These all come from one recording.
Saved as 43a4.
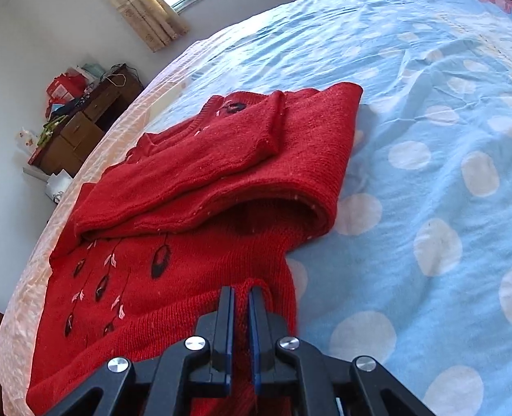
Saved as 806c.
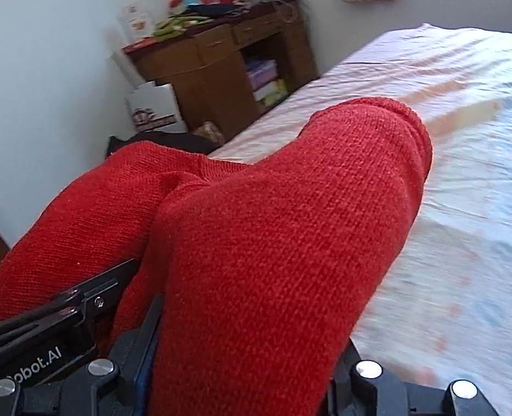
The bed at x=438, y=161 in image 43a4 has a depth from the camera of 125mm.
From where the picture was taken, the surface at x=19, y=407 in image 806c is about 56mm away.
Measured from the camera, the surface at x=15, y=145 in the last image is 1418mm away.
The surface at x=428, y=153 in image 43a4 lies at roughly 132mm from the camera.
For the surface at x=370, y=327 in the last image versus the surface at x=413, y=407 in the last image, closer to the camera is the surface at x=413, y=407 in the last image.
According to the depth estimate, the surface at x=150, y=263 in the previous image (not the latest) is 184mm from the camera.
